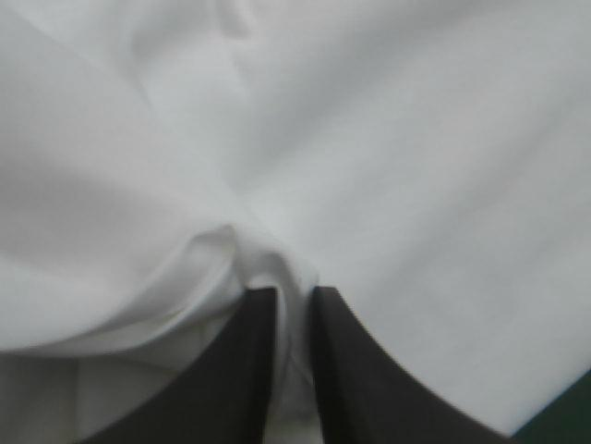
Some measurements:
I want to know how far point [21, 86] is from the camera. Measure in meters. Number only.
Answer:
0.120
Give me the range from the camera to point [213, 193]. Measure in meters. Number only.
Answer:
0.132
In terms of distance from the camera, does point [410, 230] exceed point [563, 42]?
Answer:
No.
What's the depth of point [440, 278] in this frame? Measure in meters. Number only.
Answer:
0.160
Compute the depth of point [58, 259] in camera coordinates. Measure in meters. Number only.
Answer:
0.119
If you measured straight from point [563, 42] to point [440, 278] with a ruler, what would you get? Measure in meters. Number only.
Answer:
0.109
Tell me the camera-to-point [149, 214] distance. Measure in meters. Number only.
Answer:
0.125
